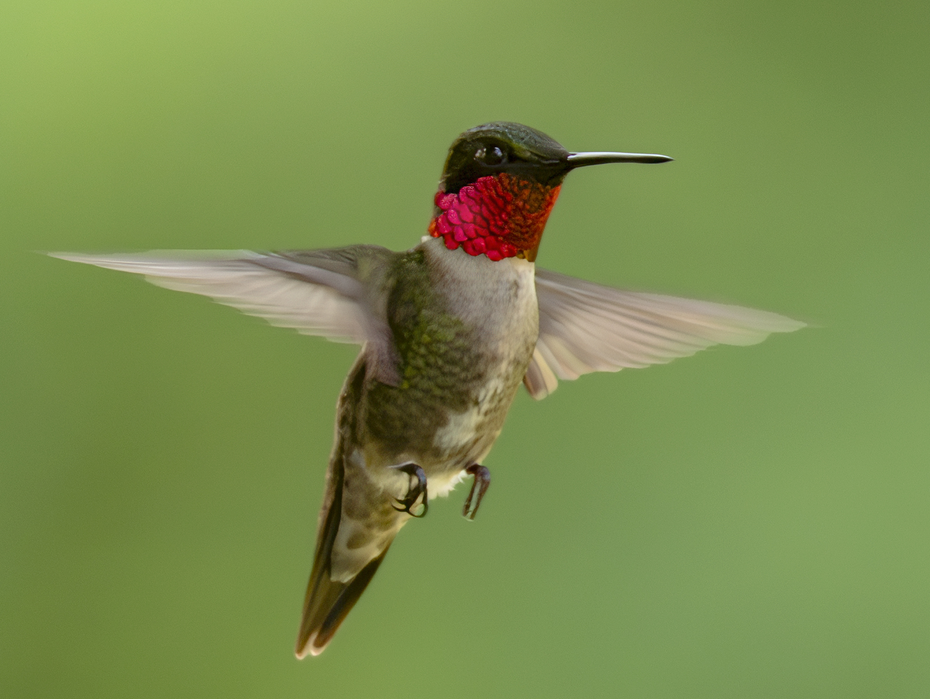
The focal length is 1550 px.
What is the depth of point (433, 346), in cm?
20.0
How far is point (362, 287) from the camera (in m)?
0.195
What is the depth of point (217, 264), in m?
0.181
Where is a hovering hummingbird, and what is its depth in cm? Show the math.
Location: (444, 339)
Endpoints: (337, 407), (661, 161)
Apparent size = √((661 - 337)² + (407 - 161)²) = 407 px
Real size ≈ 5.3 cm
Depth = focal length · real size / apparent size = 1550 · 5.3 / 407 = 20.2 cm
